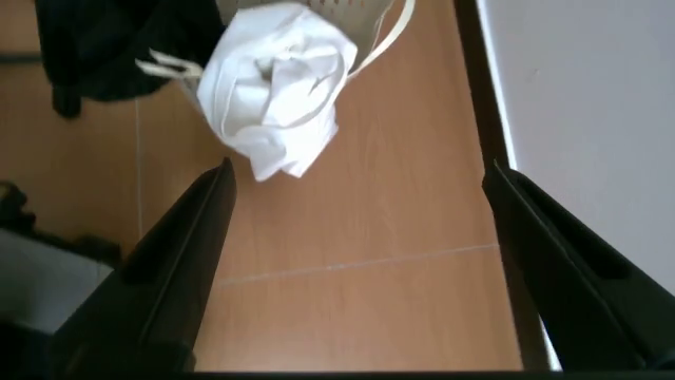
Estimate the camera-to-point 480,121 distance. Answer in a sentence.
From where the picture was taken, point 480,121 is about 83.9cm away.
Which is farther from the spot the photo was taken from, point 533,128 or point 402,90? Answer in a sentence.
Comparing how far point 533,128 and point 402,90 are from the camera, the farther is point 402,90.
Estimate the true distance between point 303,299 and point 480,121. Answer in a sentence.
Point 303,299 and point 480,121 sit about 59.4cm from each other.
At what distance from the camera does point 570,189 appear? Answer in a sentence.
Relative to the camera, point 570,189 sits at a depth of 63.1cm.
